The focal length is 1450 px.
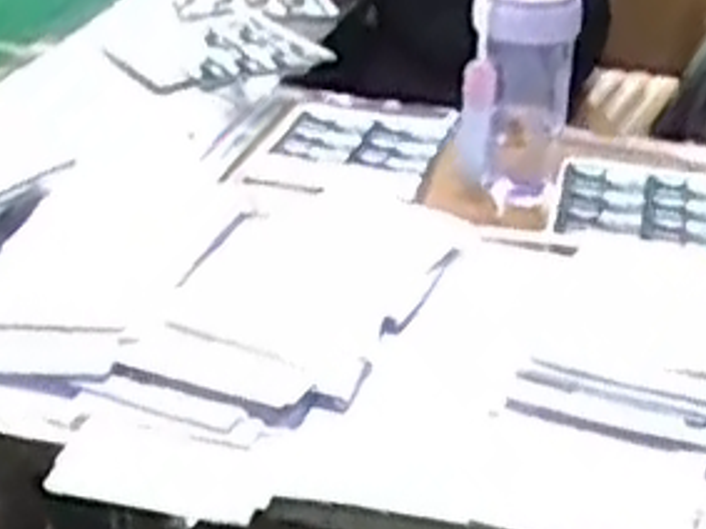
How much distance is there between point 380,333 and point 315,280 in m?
0.068

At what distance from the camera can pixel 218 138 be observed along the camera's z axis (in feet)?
4.093

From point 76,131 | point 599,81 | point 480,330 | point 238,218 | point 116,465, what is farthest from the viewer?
point 599,81

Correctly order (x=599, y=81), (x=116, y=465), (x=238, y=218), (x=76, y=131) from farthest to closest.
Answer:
(x=599, y=81)
(x=76, y=131)
(x=238, y=218)
(x=116, y=465)

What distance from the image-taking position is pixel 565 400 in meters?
0.869

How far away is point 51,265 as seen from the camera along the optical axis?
3.377ft

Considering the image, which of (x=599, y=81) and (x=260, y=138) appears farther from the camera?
(x=599, y=81)

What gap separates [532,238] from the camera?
111.0 centimetres

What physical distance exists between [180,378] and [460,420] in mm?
172

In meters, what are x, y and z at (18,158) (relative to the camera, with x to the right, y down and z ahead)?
(-0.268, -0.085, 1.186)

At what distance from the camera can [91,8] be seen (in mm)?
1563

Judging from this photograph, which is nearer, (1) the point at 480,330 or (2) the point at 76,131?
(1) the point at 480,330

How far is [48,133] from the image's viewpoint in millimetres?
1232

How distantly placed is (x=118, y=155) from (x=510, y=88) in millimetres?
324

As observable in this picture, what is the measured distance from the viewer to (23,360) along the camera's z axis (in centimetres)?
92.1

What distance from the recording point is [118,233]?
3.539 ft

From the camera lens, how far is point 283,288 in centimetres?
98.1

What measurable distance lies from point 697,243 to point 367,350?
318 millimetres

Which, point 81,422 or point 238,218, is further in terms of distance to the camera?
point 238,218

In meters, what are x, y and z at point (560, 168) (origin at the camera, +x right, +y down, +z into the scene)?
(0.167, -0.078, 1.168)

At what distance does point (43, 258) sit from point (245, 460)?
0.882 feet

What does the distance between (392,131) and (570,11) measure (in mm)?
236

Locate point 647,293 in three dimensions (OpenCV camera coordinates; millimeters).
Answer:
(208, 20, 1018)
